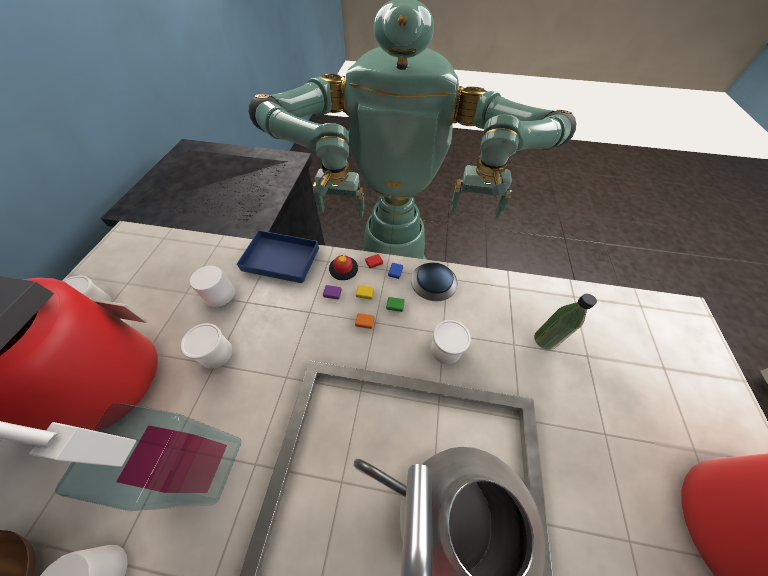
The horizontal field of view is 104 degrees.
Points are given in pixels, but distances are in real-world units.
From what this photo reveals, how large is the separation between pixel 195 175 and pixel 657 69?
17.679 feet

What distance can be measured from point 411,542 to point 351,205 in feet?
7.78

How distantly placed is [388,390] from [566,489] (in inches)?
17.42

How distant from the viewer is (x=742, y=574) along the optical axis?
52.6cm

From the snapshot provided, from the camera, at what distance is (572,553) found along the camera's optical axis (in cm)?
59.4

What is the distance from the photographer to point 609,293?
95.1cm

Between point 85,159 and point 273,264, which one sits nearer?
point 273,264

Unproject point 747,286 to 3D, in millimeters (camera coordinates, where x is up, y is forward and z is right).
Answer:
(10, 2069, 2520)

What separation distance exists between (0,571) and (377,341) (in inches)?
33.50

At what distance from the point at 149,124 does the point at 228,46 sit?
88.0 centimetres

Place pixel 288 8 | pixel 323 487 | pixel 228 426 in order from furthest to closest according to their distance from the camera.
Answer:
pixel 288 8
pixel 228 426
pixel 323 487

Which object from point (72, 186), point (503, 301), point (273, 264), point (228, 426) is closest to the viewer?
point (228, 426)

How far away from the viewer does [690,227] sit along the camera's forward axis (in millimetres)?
2395

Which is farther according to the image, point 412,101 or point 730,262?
point 730,262

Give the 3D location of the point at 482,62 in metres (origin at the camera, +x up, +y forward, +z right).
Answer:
(3.005, 3.977, 1.312)

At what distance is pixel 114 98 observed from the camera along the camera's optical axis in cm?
127.0

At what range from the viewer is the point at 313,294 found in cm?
93.4

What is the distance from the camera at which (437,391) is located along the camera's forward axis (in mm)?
750

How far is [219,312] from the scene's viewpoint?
2.929 feet

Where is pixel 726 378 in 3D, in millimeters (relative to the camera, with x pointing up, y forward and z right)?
(-243, 800, 918)

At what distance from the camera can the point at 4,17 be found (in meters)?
0.92

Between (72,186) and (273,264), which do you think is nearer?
(273,264)

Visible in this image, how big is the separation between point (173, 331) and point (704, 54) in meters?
5.94
